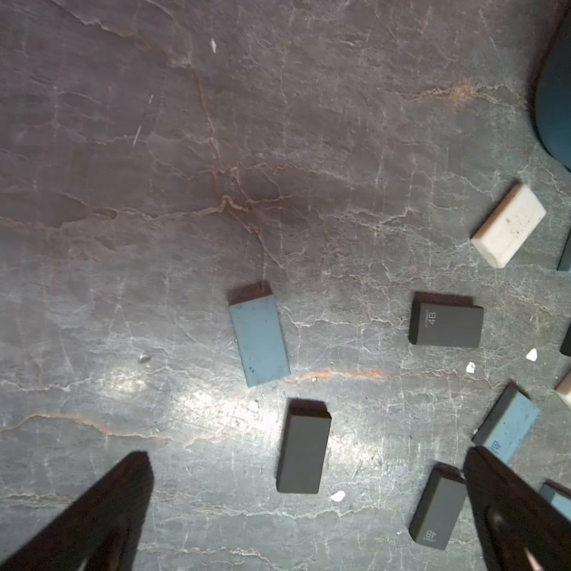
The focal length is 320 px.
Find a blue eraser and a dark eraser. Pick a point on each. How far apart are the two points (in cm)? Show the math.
Blue eraser: at (512, 417), depth ≈ 21.3 cm
Dark eraser: at (442, 500), depth ≈ 20.8 cm
Gap in the image plane ≈ 6.9 cm
Depth gap = 21.3 - 20.8 = 0.5 cm
Total distance = sqrt(gap in the image plane^2 + depth gap^2) = sqrt(6.9^2 + 0.5^2) = 6.9 cm
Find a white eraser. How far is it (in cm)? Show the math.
Location: (512, 222)
Edges: (484, 257), (534, 194)
Size in pixels = sqrt((534 - 484)^2 + (257 - 194)^2) = 80 px
True size ≈ 4.7 cm
Depth = focal length * true size / size in pixels = 320 * 4.7 / 80 = 18.8 cm
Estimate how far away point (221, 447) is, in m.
0.186
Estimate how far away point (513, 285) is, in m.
0.214
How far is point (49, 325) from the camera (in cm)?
16.1
